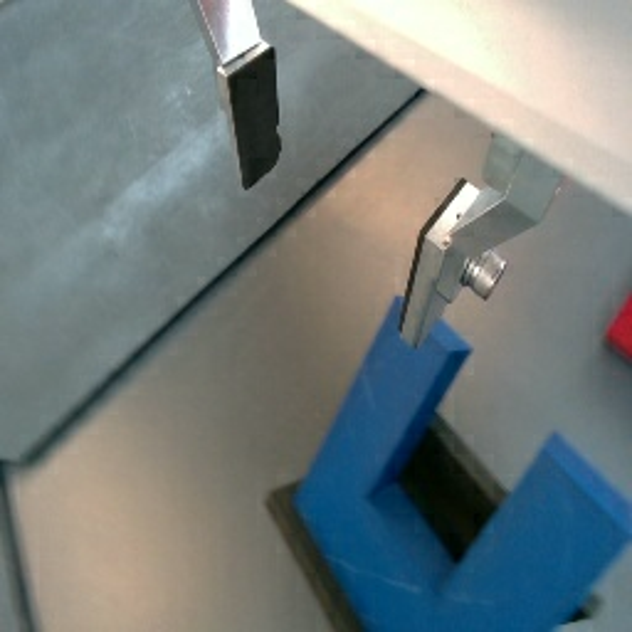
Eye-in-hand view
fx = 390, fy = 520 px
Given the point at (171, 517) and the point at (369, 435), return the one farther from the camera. The point at (171, 517).
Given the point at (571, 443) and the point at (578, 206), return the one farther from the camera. The point at (578, 206).
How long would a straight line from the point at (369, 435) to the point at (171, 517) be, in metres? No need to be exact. 0.14 meters.
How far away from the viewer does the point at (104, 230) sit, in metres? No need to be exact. 0.29 meters.
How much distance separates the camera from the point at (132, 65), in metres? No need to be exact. 0.29 meters.
